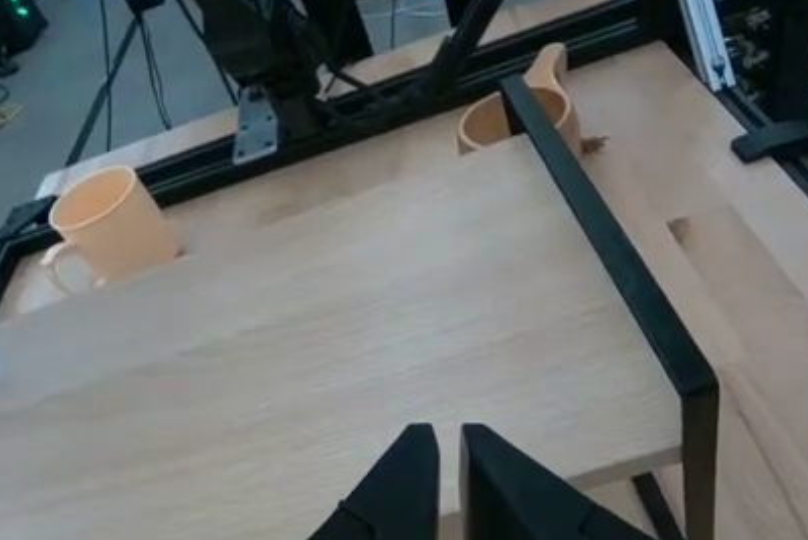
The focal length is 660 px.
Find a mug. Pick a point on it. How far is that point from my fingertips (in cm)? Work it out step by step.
Where the fingertips would meet: at (449, 458), depth ≈ 11.0 cm
Mug: at (108, 219), depth ≈ 55.3 cm
Ahead = object depth − fingertip depth = 55.3 − 11.0 = 44.3 cm
Right of the fingertips ≈ -24.9 cm
Down from the fingertips ≈ -12.5 cm
Total distance = √(ahead² + right² + down²) = √(44.3² + (-24.9)² + (-12.5)²) = 52.3 cm
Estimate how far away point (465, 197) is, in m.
0.321
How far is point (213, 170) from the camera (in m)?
0.692
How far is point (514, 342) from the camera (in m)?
0.253
